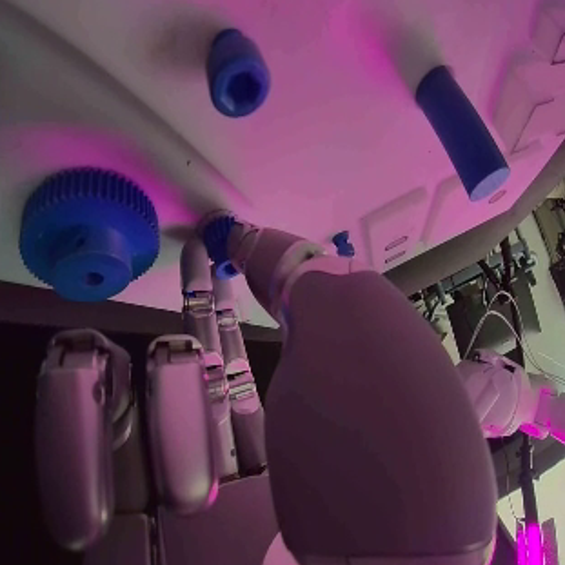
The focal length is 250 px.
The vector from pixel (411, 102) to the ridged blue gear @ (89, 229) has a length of 131 millimeters.
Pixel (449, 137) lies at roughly 69 millimeters from the camera.
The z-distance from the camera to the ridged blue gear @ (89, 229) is 74 millimeters.
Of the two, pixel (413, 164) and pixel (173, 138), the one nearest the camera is pixel (173, 138).
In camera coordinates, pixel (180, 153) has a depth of 86 millimeters.
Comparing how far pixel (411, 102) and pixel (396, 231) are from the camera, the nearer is pixel (411, 102).
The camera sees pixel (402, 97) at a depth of 83 millimeters.
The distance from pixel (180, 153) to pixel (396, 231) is 178 millimeters.
